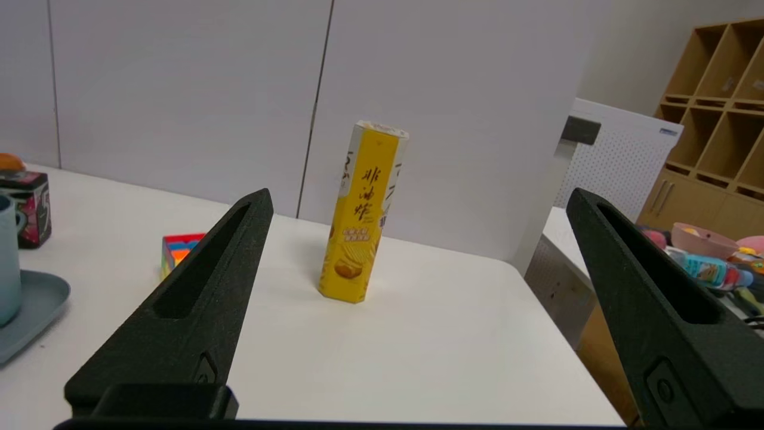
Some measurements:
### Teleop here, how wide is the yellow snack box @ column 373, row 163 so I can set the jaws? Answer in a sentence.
I'd put it at 5.7 cm.

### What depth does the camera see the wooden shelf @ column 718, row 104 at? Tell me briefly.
Estimated at 259.8 cm.

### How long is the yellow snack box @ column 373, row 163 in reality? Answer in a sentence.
I'd say 21.5 cm.

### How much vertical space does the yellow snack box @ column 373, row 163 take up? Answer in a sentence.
It stands 20.9 cm high.

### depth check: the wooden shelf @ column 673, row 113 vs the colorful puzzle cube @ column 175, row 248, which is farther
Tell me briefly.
the wooden shelf

